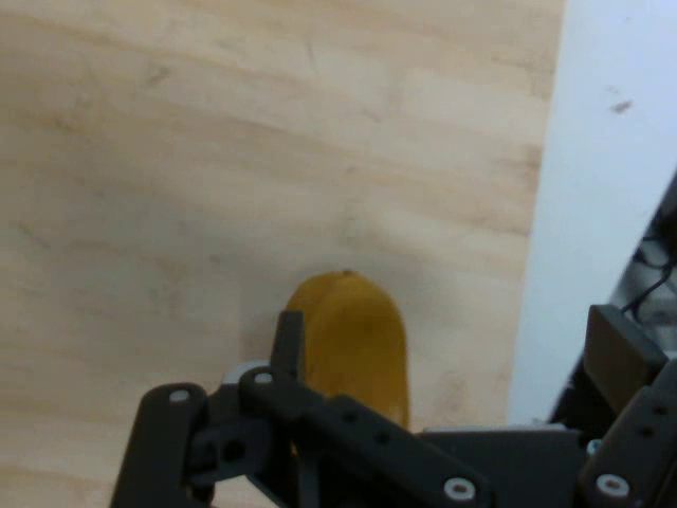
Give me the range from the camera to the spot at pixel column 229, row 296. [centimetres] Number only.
29.2

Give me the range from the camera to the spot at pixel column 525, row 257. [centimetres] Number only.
31.9

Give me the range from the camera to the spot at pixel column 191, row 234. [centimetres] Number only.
29.4

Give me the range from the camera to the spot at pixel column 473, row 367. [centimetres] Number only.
30.7

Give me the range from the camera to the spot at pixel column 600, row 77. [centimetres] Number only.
35.8

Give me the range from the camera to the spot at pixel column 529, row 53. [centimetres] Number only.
34.1

